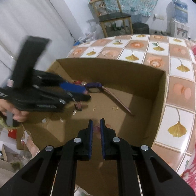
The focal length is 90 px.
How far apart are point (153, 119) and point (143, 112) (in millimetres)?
71

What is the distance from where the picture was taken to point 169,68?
0.218 metres

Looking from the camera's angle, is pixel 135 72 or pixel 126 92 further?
pixel 126 92

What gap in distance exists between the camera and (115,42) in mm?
383

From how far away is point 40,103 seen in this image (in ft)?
0.347

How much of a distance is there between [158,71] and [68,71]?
10.05 inches

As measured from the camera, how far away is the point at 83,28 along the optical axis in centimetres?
118.8

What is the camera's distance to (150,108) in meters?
0.199

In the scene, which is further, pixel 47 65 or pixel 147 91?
pixel 47 65

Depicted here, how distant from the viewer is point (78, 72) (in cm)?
26.8

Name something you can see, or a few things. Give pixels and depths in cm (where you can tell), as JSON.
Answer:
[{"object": "purple-cased watch", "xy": [94, 87], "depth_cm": 24.1}, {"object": "box", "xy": [158, 105]}]

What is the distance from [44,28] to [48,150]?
58.08 inches

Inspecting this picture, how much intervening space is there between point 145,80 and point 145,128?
0.345 ft

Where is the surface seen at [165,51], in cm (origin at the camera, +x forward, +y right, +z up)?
(25.2, 25.6, 17.7)

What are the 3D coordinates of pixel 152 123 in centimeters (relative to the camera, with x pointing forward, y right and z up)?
(12.7, 8.8, -4.1)

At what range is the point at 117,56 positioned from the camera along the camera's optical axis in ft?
1.061

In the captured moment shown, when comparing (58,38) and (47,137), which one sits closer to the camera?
(47,137)

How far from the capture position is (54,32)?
40.17 inches
